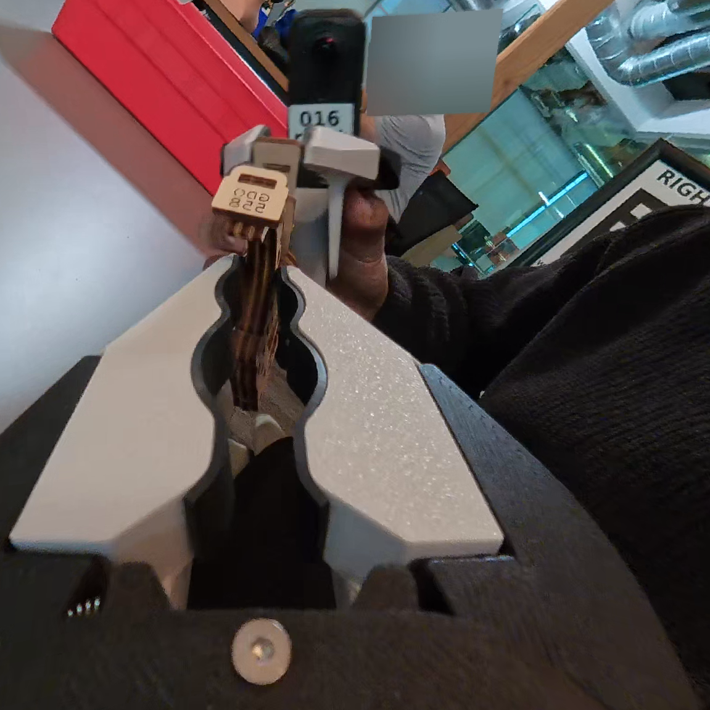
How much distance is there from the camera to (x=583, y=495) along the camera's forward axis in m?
0.249

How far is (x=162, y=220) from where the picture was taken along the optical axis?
35.4 centimetres

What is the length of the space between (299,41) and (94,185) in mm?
161

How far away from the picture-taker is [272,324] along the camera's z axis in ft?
0.468

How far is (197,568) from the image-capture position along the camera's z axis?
201mm

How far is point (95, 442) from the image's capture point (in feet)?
0.240

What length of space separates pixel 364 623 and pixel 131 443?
0.042 m

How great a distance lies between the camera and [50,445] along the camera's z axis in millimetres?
71

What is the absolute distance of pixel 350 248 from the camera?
0.278 metres

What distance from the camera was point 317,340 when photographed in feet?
0.333

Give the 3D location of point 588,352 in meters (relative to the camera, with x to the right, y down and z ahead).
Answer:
(0.134, -0.005, 0.329)

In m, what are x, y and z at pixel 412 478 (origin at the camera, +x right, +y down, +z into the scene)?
(0.007, 0.017, 0.077)

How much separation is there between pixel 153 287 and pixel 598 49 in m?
4.391

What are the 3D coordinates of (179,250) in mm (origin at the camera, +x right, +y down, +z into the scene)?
(-132, -79, 347)

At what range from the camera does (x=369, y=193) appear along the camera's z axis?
24.6 centimetres
